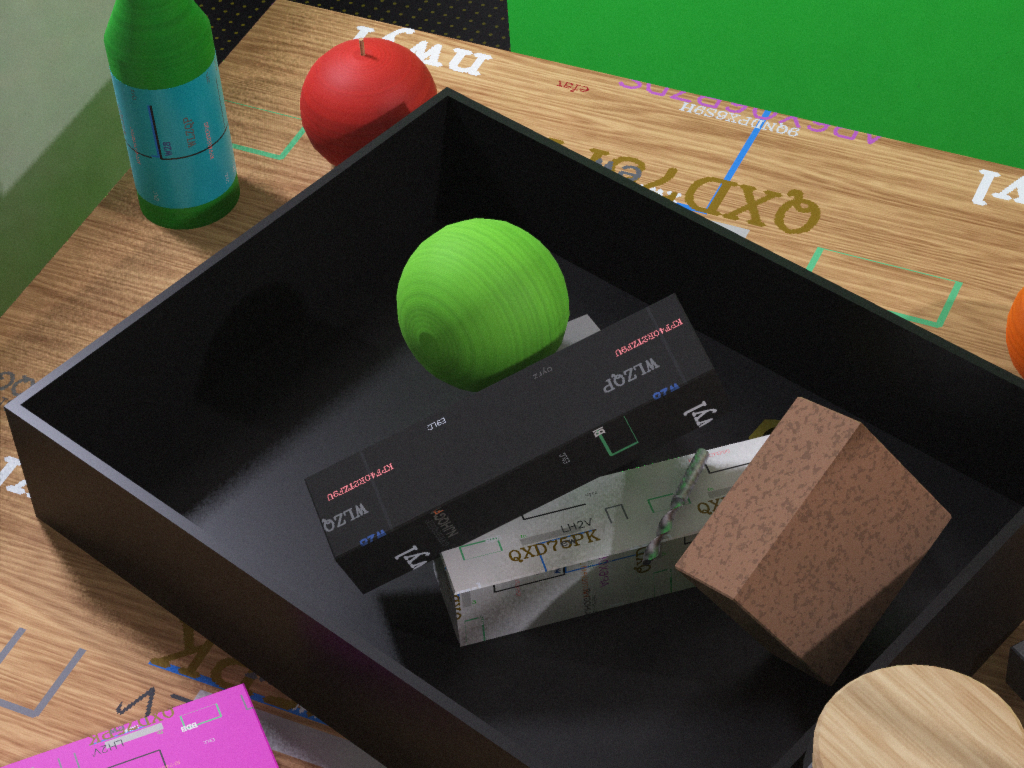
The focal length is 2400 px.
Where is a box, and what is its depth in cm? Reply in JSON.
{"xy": [814, 539], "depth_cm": 100.1}
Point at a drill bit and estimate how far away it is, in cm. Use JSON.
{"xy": [676, 503], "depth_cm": 107.1}
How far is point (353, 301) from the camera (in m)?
1.24
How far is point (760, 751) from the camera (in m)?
1.02
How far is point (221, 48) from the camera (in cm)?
256.1
